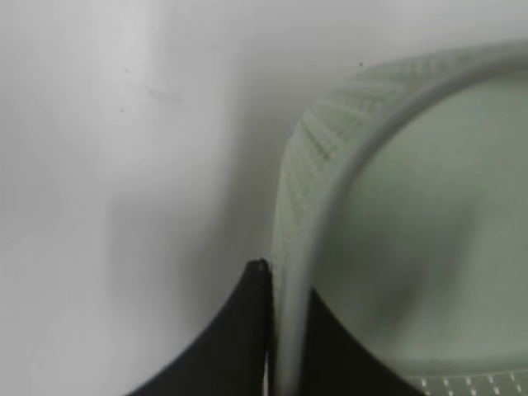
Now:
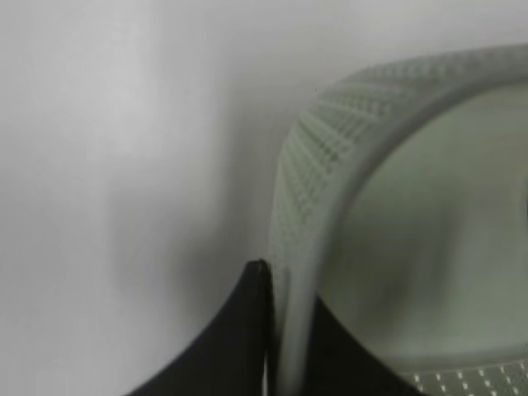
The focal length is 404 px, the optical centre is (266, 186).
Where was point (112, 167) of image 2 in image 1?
[130, 116]
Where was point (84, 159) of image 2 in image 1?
[99, 102]
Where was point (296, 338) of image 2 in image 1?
on the gripper
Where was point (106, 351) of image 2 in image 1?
[100, 321]
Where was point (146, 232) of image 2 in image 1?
[159, 194]
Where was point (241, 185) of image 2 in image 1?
[272, 154]
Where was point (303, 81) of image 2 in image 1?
[361, 40]
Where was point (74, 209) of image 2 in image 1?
[82, 159]
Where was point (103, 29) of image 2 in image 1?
out of view
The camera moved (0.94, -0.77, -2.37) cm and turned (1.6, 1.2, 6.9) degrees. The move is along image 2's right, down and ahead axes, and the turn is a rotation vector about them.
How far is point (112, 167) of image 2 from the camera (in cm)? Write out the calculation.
Same point in image 1: (130, 116)
Lens distortion: small
Without the rotation = (130, 116) rotated by (-1.6, -1.2, -6.9) degrees = (114, 144)
Disparity in y = 144 - 167 = -23 px
Pixels from centre = 144 - 186 = -42 px
Depth = (focal length * move down - pixels from centre * move ahead) / disparity = (404 * (-0.77) - (-42) * (-2.37)) / (-23) = (-311.08 - 99.54) / (-23) = -410.62 / (-23) = 17.9 cm
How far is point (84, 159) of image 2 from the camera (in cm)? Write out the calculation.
Same point in image 1: (99, 102)
Lens distortion: small
Without the rotation = (99, 102) rotated by (-1.6, -1.2, -6.9) degrees = (82, 134)
Disparity in y = 134 - 159 = -25 px
Pixels from centre = 134 - 186 = -52 px
Depth = (focal length * move down - pixels from centre * move ahead) / disparity = (404 * (-0.77) - (-52) * (-2.37)) / (-25) = (-311.08 - 123.24) / (-25) = -434.32 / (-25) = 17.4 cm
